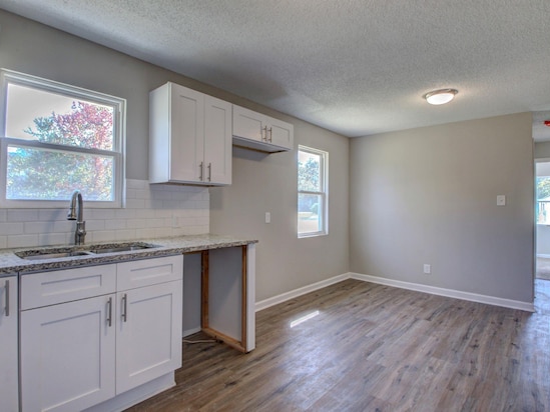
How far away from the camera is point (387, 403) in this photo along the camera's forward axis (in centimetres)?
200

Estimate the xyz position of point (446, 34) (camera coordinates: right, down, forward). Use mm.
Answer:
(1151, -1161, 2209)

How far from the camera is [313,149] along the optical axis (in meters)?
4.49

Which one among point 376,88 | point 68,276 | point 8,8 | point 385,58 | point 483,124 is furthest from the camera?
point 483,124

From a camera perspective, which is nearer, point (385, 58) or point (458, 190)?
point (385, 58)

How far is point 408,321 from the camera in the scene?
134 inches

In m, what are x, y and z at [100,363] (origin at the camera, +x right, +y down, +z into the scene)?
(-0.96, 0.87, 1.68)

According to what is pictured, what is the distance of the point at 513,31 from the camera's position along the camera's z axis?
2179 millimetres

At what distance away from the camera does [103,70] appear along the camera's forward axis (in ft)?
7.59

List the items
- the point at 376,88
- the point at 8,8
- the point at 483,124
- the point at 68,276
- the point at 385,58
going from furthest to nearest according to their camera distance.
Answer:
the point at 483,124 → the point at 376,88 → the point at 385,58 → the point at 8,8 → the point at 68,276

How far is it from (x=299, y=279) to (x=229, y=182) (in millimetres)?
1955

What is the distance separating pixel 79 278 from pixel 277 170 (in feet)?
8.60

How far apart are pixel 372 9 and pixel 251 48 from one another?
0.88 metres

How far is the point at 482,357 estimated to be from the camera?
8.68 feet

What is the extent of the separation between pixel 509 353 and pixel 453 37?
2.53 meters

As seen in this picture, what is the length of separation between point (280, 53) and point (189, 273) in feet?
6.67

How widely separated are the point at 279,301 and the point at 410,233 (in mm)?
2236

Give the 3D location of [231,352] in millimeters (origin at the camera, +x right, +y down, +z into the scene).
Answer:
(-360, 1210, 2586)

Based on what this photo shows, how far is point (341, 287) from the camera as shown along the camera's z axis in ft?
15.3

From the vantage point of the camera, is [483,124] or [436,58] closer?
[436,58]

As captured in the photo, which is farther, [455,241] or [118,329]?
[455,241]

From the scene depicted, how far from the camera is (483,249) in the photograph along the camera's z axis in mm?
4180

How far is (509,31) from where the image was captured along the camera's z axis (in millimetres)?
2176
